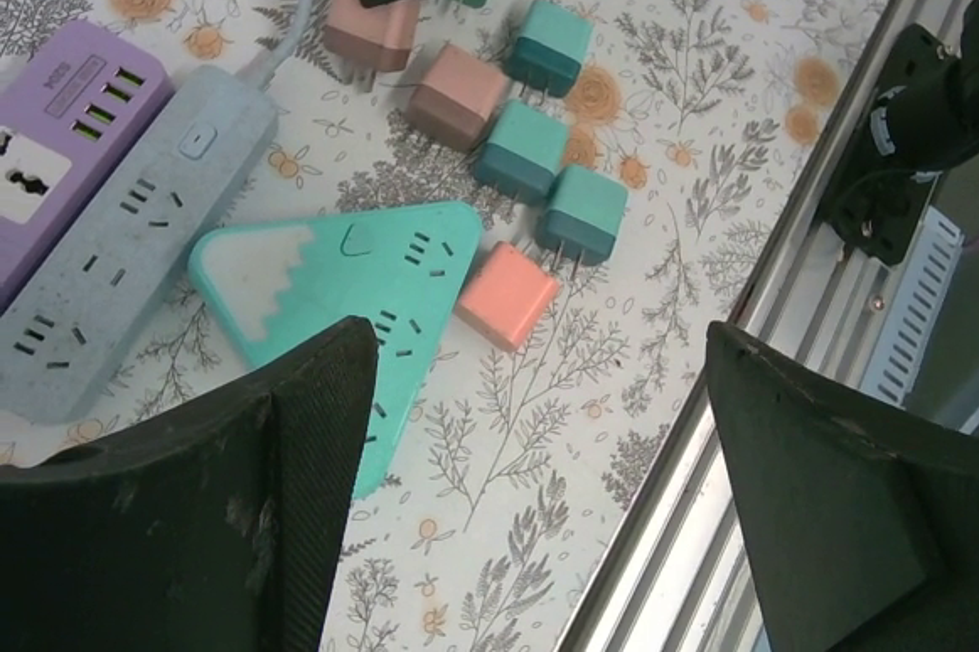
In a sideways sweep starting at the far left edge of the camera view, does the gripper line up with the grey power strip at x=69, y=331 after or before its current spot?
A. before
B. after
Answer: A
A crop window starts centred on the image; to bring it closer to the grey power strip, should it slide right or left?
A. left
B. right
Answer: A
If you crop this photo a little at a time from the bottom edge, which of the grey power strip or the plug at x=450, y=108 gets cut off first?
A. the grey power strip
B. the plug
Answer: A
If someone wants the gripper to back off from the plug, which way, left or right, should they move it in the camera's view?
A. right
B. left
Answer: A
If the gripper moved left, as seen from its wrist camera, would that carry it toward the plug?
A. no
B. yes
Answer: B
